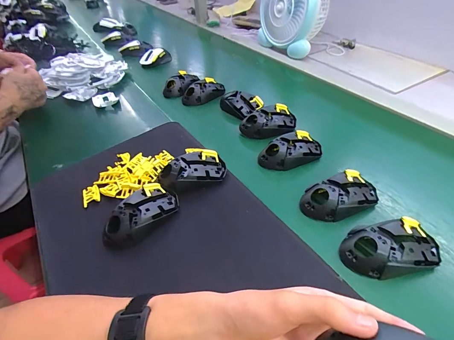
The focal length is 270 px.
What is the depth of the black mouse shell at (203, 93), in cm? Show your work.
Edge pixels: (182, 103), (222, 84)
True size ~ 11.2 cm
Size in the image = sqrt((222 - 182)**2 + (103 - 84)**2) = 44 px
Depth = focal length * true size / size in the image = 270 * 11.2 / 44 = 68.7 cm
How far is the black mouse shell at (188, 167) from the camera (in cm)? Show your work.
Edge pixels: (158, 175), (227, 169)
True size ~ 11.5 cm
Size in the image = sqrt((227 - 158)**2 + (175 - 169)**2) = 69 px
Depth = focal length * true size / size in the image = 270 * 11.5 / 69 = 45.0 cm
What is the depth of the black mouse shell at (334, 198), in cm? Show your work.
Edge pixels: (301, 212), (371, 183)
True size ~ 11.4 cm
Size in the image = sqrt((371 - 301)**2 + (212 - 183)**2) = 76 px
Depth = focal length * true size / size in the image = 270 * 11.4 / 76 = 40.5 cm
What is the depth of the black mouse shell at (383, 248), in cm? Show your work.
Edge pixels: (340, 260), (434, 239)
True size ~ 12.2 cm
Size in the image = sqrt((434 - 340)**2 + (260 - 239)**2) = 96 px
Depth = focal length * true size / size in the image = 270 * 12.2 / 96 = 34.3 cm
